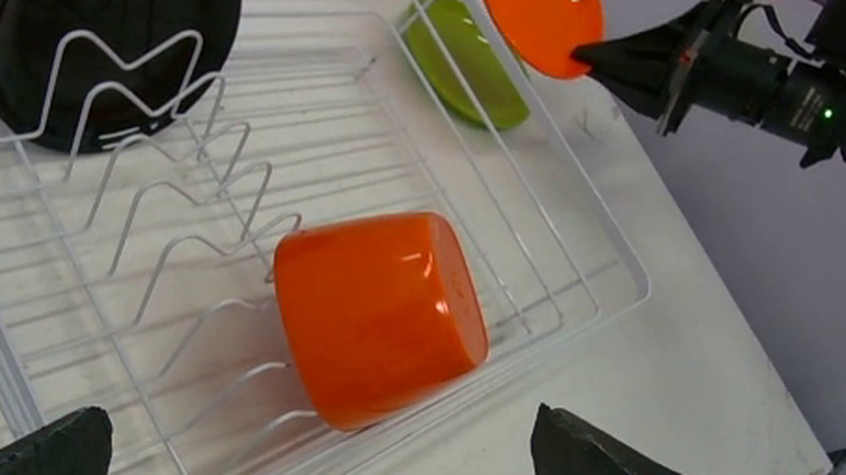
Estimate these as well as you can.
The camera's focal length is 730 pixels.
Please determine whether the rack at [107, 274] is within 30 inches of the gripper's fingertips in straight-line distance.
yes
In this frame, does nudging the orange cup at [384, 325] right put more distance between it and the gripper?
yes
